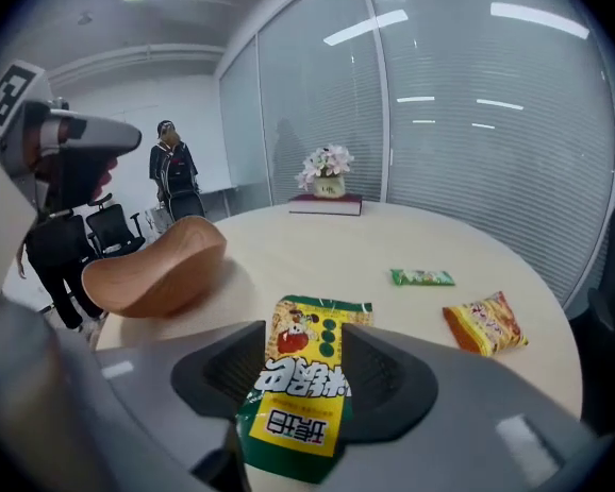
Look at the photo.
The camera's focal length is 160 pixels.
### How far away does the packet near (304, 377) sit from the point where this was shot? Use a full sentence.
The packet near (304, 377) lies at roughly 0.109m from the camera.

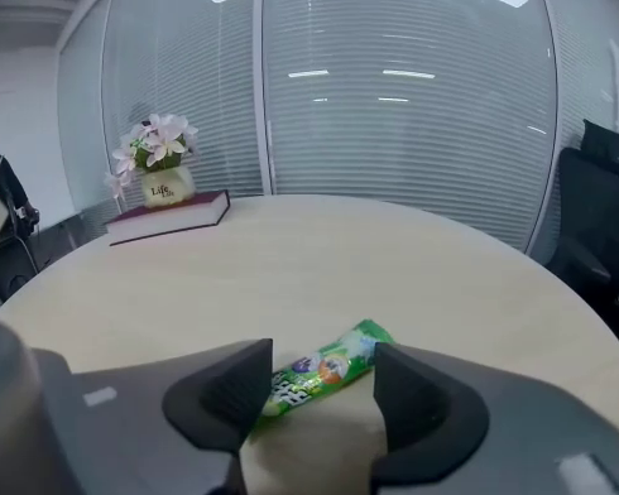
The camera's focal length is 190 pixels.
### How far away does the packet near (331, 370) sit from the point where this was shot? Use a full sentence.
The packet near (331, 370) lies at roughly 0.091m from the camera.

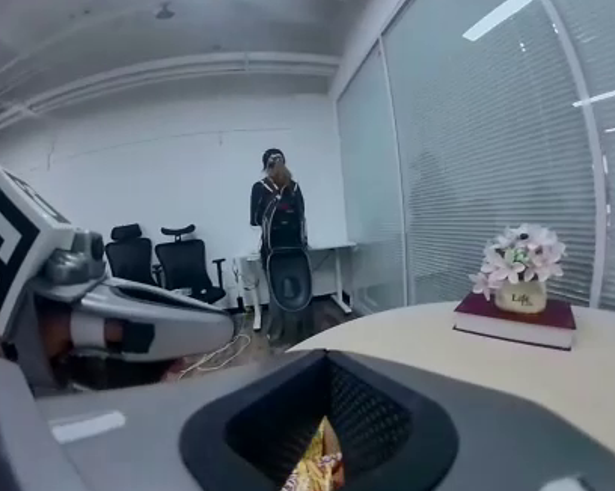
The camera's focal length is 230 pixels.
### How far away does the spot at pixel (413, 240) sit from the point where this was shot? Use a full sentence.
The spot at pixel (413, 240) lies at roughly 1.310m from the camera.

